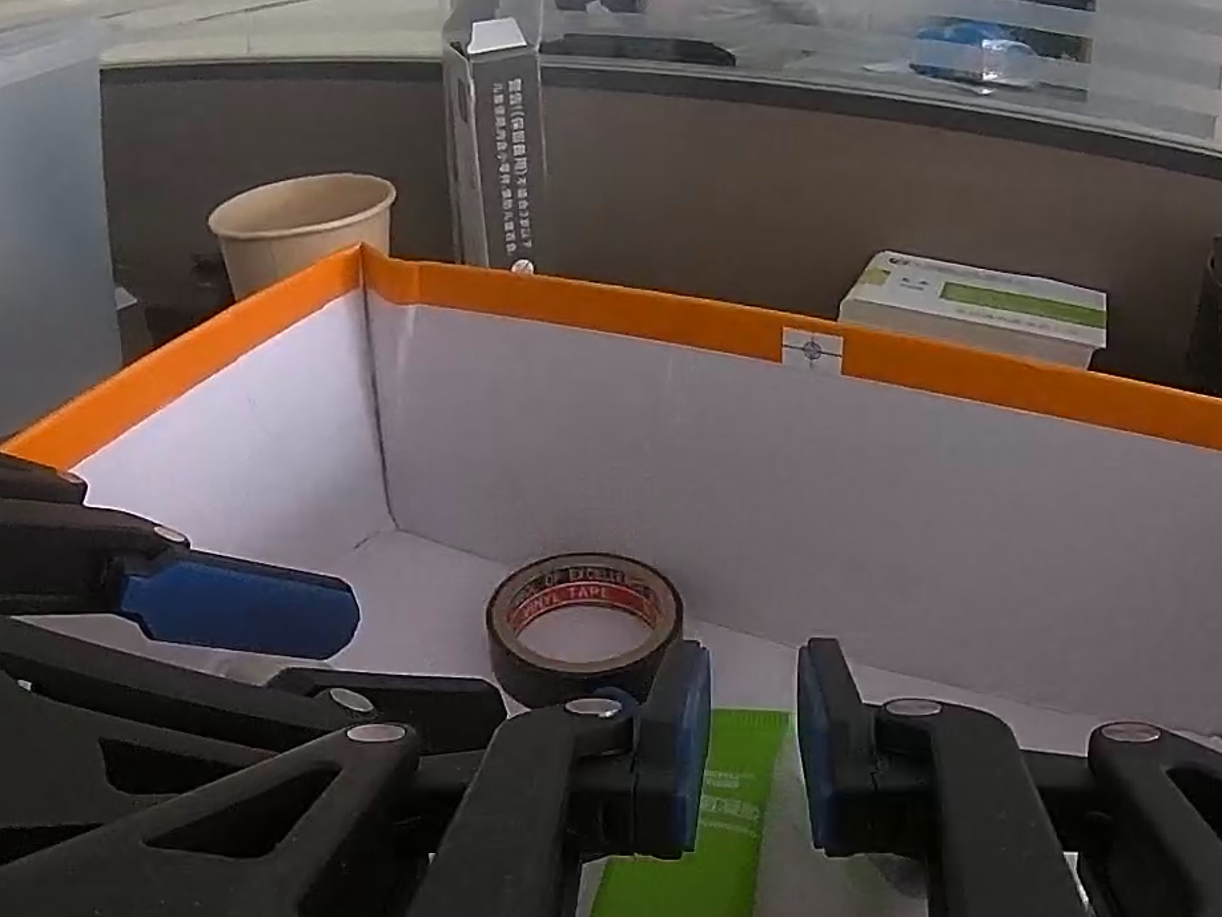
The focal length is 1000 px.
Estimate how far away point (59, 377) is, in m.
0.37
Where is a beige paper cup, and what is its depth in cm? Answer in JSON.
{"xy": [296, 237], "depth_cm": 32.8}
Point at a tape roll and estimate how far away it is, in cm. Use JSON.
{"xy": [569, 579], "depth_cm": 28.6}
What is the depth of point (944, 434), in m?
0.24
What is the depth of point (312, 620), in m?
0.19
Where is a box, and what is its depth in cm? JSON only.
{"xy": [983, 309], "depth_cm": 34.5}
